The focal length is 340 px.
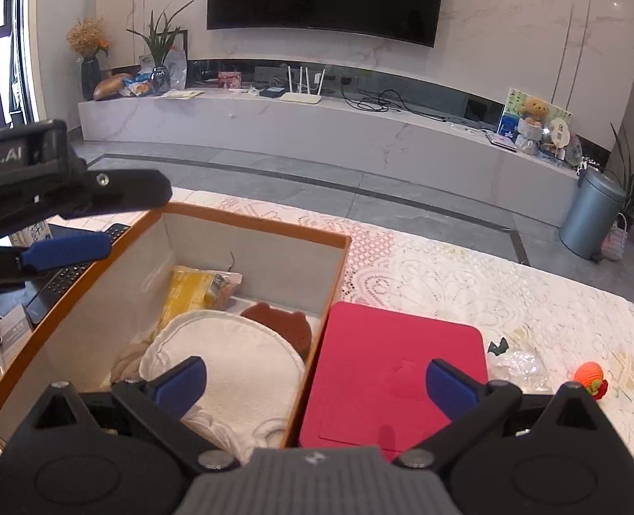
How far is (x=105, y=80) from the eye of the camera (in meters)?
1.73

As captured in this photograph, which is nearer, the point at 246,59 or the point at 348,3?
the point at 348,3

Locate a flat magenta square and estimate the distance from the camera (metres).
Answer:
(395, 373), 0.206 metres

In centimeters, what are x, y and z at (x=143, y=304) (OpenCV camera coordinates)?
(-18.8, 4.9, 33.4)

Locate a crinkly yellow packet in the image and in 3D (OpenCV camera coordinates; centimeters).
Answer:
(190, 287), at (-13.4, 3.0, 34.5)

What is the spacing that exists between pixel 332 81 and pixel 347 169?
50.5 centimetres

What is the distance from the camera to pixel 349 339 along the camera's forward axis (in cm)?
22.5

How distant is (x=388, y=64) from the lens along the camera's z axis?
1.53 meters

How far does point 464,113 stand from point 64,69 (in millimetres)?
2632

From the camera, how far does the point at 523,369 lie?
1.098 feet

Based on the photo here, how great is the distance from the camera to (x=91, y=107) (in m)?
1.81

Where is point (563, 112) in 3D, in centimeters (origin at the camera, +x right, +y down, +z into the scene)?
(129.7, -79.1, 133.9)

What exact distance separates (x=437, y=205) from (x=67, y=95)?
256.4 cm

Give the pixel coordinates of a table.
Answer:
[481, 282]

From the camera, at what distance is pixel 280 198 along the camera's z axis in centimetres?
141.0

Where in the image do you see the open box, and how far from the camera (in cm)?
(249,240), 34.6 cm

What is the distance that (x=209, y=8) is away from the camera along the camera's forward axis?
143.4 cm

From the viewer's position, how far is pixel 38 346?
0.640 feet

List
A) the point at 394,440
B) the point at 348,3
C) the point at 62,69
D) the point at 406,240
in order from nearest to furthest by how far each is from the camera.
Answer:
1. the point at 394,440
2. the point at 406,240
3. the point at 348,3
4. the point at 62,69

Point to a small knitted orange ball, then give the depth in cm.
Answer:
(589, 376), 29.8 cm

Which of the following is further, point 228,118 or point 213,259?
point 228,118

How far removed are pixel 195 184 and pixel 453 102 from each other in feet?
4.46
